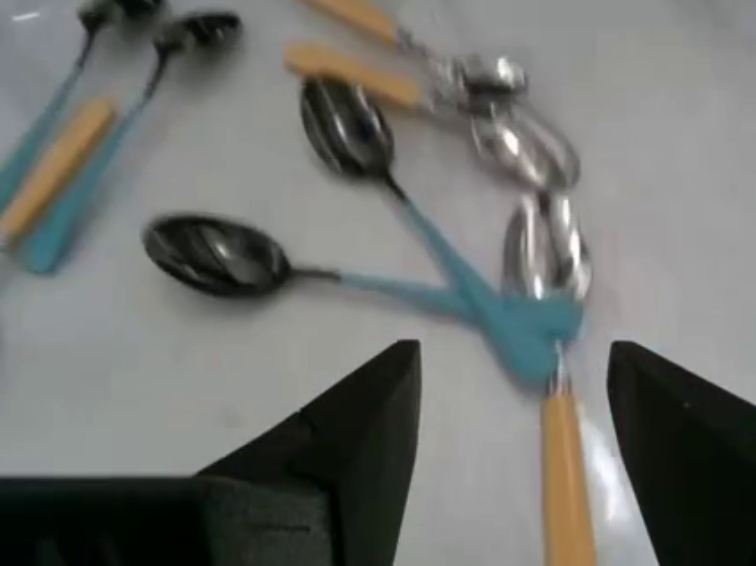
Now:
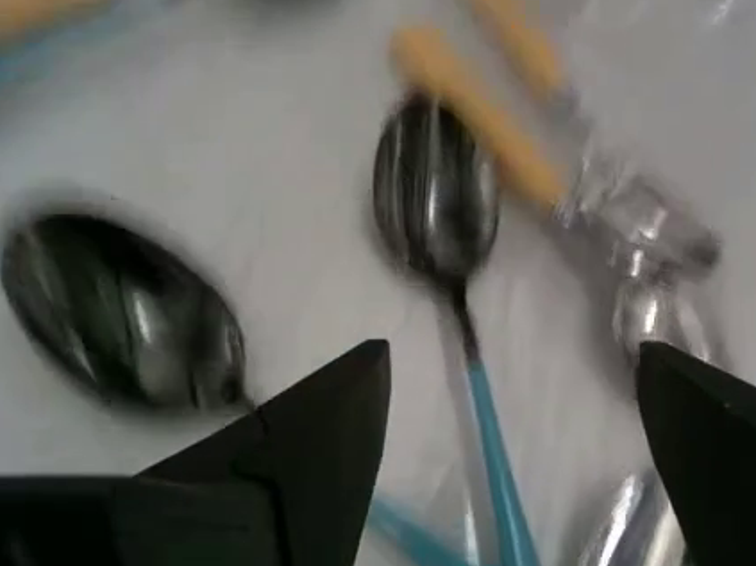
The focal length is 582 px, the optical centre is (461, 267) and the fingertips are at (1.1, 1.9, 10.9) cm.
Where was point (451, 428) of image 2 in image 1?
[409, 242]
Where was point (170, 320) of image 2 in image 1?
[235, 245]
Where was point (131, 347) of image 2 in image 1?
[221, 264]
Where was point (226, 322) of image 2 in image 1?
[265, 239]
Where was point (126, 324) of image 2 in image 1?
[213, 255]
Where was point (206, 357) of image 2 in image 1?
[265, 258]
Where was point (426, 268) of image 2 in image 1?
[357, 169]
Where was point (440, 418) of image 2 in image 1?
[401, 240]
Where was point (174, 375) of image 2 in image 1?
[254, 269]
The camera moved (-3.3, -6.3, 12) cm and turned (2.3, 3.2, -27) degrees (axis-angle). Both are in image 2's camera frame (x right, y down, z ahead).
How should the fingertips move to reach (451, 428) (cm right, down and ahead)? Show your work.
Same point in image 1: (409, 242)
Lens distortion: small
Corrected for the turn = (409, 242) rotated by (-2.3, -3.2, 27) degrees = (389, 236)
Shift in y = 236 − 428 = -192 px
Pixels from centre = 236 − 267 = -31 px
Depth = (focal length × move down − pixels from centre × move ahead) / shift = (582 × (-6.3) − (-31) × 12) / (-192) = (-3666.6 − (-372)) / (-192) = -3294.6 / (-192) = 17.2 cm
Right of the camera = (x − centre x) × depth / focal length = (451 − 461) × 17.2 / 582 = -0.3 cm
Down from the camera = (y − centre y) × depth / focal length = (428 − 267) × 17.2 / 582 = 4.8 cm
From the fingertips = (right, down, depth) − fingertips = (-0.3, 4.8, 17.2) − (1.1, 1.9, 10.9) = (-1.4, 2.9, 6.3) cm
Would closing now pinch that exact spot? no
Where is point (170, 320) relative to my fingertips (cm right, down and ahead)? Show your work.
Same point in image 1: (235, 245)
Lens distortion: small
Corrected for the turn = (235, 245) rotated by (-2.3, -3.2, 27) degrees = (229, 158)
Shift in y = 158 − 320 = -162 px
Pixels from centre = 158 − 267 = -109 px
Depth = (focal length × move down − pixels from centre × move ahead) / shift = (582 × (-6.3) − (-109) × 12) / (-162) = (-3666.6 − (-1308)) / (-162) = -2358.6 / (-162) = 14.6 cm
Right of the camera = (x − centre x) × depth / focal length = (170 − 461) × 14.6 / 582 = -7.3 cm
Down from the camera = (y − centre y) × depth / focal length = (320 − 267) × 14.6 / 582 = 1.3 cm
From the fingertips = (right, down, depth) − fingertips = (-7.3, 1.3, 14.6) − (1.1, 1.9, 10.9) = (-8.4, -0.6, 3.7) cm
Would closing now pinch that exact spot? no
